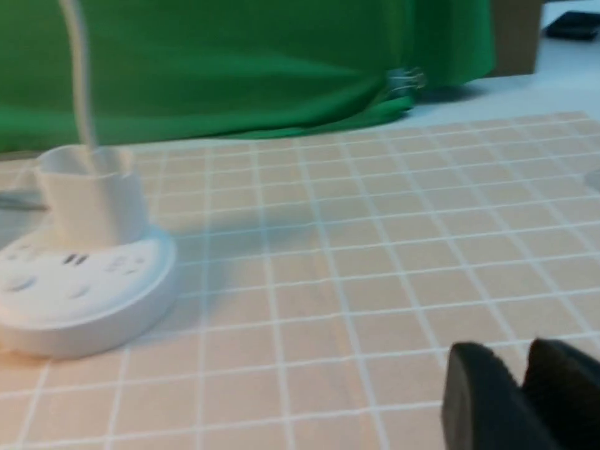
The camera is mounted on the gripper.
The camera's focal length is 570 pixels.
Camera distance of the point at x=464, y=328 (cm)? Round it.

around 36 cm

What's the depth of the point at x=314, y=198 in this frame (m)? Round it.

around 0.51 m

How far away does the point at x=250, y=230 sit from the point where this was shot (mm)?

around 466 mm

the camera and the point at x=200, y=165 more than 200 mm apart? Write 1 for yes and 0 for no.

1

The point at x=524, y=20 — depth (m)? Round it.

around 0.69 m

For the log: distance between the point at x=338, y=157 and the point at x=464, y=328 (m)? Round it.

around 0.26 m

